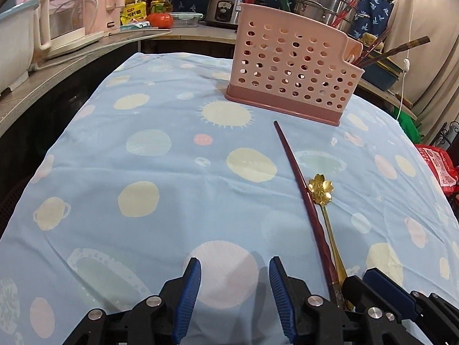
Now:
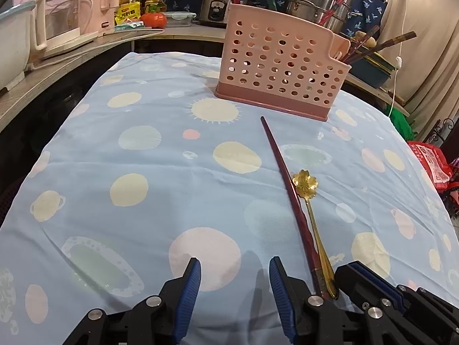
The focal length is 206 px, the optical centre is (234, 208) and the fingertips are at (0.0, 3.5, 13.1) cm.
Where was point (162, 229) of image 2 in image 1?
[175, 243]
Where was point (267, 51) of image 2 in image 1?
[280, 53]
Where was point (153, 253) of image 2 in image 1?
[166, 268]
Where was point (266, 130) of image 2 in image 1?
[280, 135]
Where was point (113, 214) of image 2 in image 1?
[122, 225]
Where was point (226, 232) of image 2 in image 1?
[243, 246]
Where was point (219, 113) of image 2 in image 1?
[232, 117]
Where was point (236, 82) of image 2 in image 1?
[248, 84]
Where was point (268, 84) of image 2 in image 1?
[280, 87]
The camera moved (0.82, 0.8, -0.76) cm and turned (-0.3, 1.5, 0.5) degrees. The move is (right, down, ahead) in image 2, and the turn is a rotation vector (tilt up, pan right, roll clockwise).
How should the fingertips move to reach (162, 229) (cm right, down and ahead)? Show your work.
Match in image 1: (175, 243)
Lens distortion: small
Without the rotation = (175, 243) rotated by (0.3, -1.5, -0.5) degrees = (169, 243)
Disparity in y = 243 − 229 = 14 px
Pixels from centre = 243 − 208 = 35 px
Depth = (focal length × move down − pixels from centre × move ahead) / disparity = (206 × 0.8 − 35 × (-0.76)) / 14 = (164.8 − (-26.6)) / 14 = 191.4 / 14 = 13.7 cm
Right of the camera ≈ -5.0 cm
Down from the camera ≈ 1.5 cm
From the fingertips = (right, down, depth) − fingertips = (-5.0, 1.5, 13.7) − (0.0, 3.5, 13.1) = (-5.0, -2.0, 0.6) cm
Between the fingers? maybe
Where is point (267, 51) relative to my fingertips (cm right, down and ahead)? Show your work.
Match in image 1: (280, 53)
Lens distortion: too large to triangulate
Estimated depth ≈ 20.7 cm
Right of the camera ≈ 4.3 cm
Down from the camera ≈ -20.3 cm
From the fingertips = (right, down, depth) − fingertips = (4.3, -20.3, 20.7) − (0.0, 3.5, 13.1) = (4.3, -23.8, 7.6) cm
Between the fingers? no
